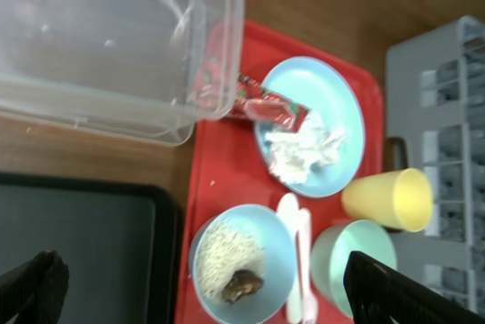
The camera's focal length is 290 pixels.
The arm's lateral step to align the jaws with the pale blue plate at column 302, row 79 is 13 cm to the right.
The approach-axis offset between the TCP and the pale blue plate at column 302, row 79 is 34 cm.
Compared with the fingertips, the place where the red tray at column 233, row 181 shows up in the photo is higher.
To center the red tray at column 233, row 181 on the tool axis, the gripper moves 3 cm to the right and 10 cm down.
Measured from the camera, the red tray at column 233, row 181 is 34 cm away.
